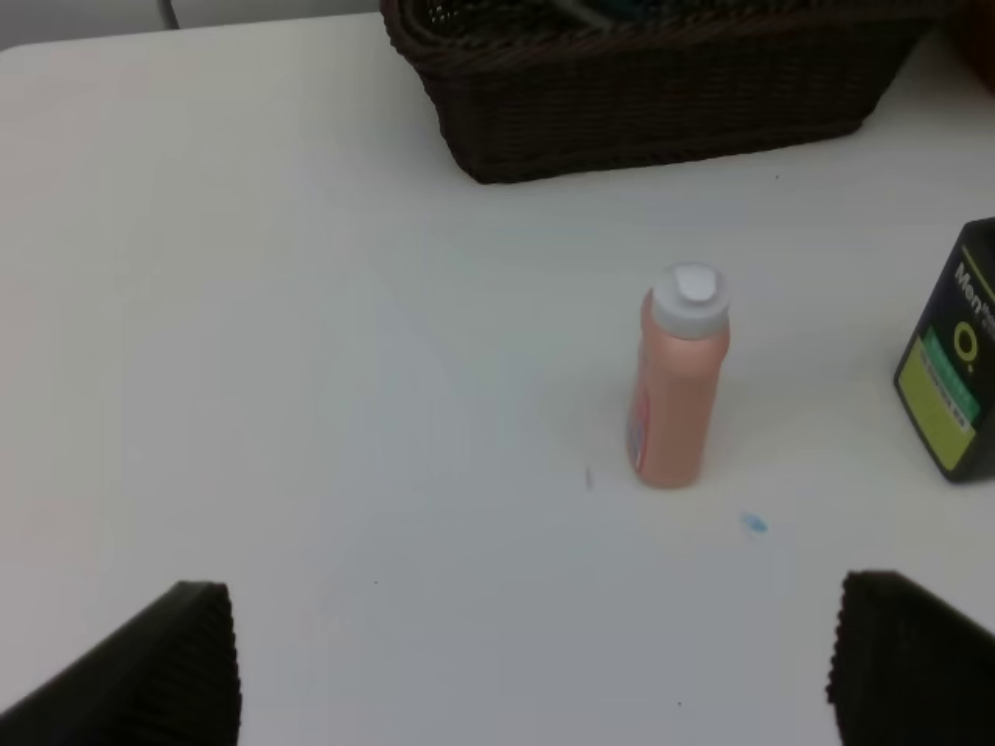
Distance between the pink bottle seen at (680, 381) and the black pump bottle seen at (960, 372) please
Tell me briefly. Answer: It's about 121 mm.
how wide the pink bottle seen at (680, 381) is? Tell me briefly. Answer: I'd put it at 32 mm.
